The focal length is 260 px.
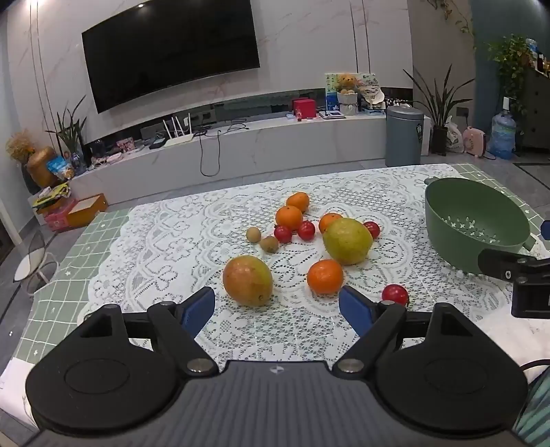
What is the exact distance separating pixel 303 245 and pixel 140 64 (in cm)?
173.0

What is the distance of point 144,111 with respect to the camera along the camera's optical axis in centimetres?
159.2

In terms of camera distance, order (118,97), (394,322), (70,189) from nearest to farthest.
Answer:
(394,322) < (118,97) < (70,189)

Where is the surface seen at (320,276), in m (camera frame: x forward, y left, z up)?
(0.315, -0.057, -0.060)

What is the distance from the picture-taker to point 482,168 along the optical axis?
58.06 inches

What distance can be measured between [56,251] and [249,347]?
1.819m

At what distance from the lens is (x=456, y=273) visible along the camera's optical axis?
31.6 cm

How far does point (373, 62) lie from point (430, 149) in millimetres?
827

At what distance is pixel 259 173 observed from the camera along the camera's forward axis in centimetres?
169.6

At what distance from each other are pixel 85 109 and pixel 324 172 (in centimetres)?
193.2

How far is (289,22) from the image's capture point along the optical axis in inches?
52.37

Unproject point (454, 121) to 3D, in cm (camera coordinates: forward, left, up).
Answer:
(180.2, -166.8, 99.5)

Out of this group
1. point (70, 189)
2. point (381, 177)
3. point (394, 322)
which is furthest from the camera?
point (70, 189)

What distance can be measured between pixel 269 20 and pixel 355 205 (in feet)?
5.237

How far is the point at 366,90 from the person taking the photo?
1.582 meters

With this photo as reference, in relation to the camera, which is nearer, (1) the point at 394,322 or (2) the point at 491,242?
(1) the point at 394,322

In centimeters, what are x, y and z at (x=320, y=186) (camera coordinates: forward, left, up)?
(57.8, -10.4, 9.6)

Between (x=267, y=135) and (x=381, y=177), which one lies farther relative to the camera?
(x=267, y=135)

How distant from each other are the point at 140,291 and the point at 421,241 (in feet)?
1.565

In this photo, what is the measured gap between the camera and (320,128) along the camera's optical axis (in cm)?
155.7

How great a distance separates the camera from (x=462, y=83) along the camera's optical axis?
5.129 feet

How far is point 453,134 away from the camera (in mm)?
1628

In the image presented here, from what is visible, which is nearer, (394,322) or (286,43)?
(394,322)
